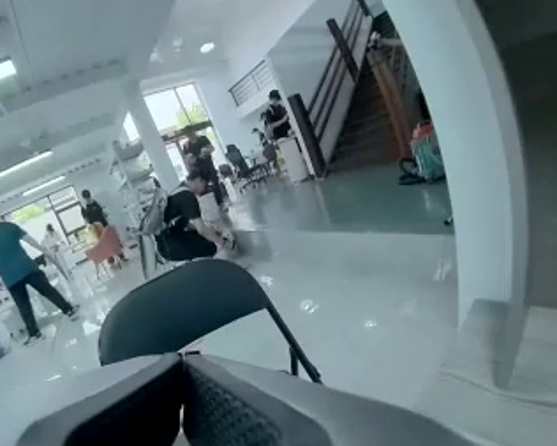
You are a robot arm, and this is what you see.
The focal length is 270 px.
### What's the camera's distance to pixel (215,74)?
The depth is 4.326 m.

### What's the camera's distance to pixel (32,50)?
The depth is 1.500 m.

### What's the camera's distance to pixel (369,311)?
The depth is 1.550 m.

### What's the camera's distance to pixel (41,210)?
The depth is 3.131 m.

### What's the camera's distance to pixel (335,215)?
The depth is 2.341 m.

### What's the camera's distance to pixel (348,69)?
The depth is 4.746 m.

